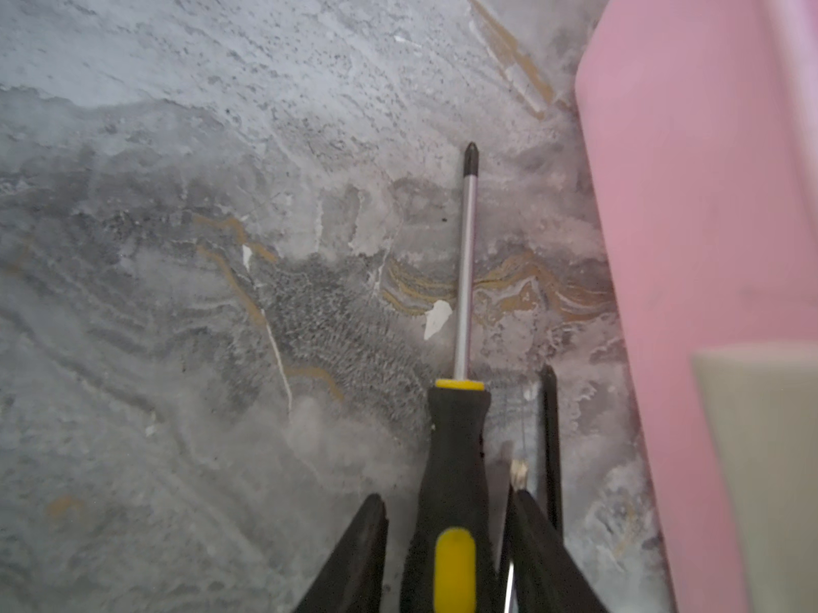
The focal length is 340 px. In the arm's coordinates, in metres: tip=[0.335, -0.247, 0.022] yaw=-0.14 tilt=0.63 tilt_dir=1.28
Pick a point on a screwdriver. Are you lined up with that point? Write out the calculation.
Screwdriver: at (448, 569)
Going straight down, the gripper lands at: (444, 515)
Gap right in the image ≈ 0.000 m
Gap up in the image ≈ -0.008 m
Image right, in the arm's axes = (cos(yaw), sin(yaw)) = (cos(-0.14), sin(-0.14)) = (0.990, -0.140)
Image up, in the arm's axes = (-sin(yaw), cos(yaw)) = (0.140, 0.990)
Move = gap right × image right + gap up × image up = 0.000 × (0.990, -0.140) + (-0.008) × (0.140, 0.990) = (-0.001, -0.008) m
Target = tip + move = (0.335, -0.247) + (-0.001, -0.008) = (0.334, -0.255) m
Length of the move = √((-0.001)² + (-0.008)²) = 0.008 m
Lined up (within 0.02 m)? 0.008 < 0.02, so yes
